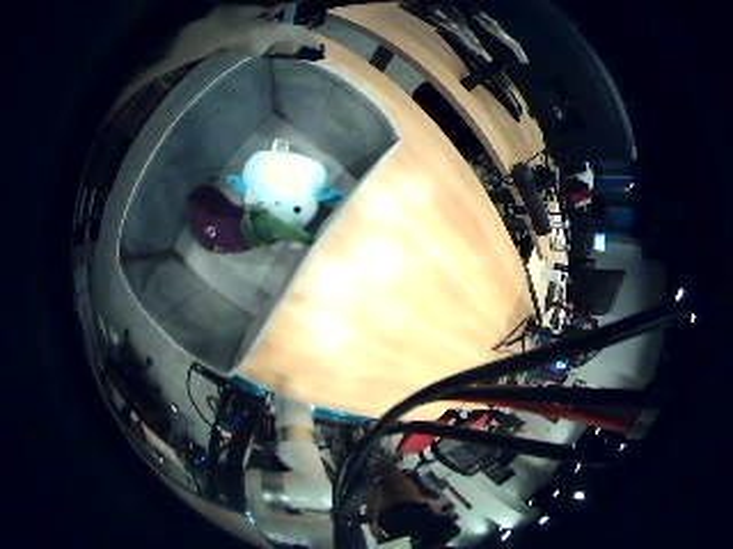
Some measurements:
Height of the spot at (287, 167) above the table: 9.3 centimeters
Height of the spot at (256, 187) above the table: 8.4 centimeters
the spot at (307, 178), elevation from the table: 9.1 centimeters
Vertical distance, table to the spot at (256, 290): 2.2 centimeters
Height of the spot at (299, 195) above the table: 9.2 centimeters
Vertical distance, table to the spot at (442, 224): 0.0 centimeters
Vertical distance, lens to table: 31.9 centimeters
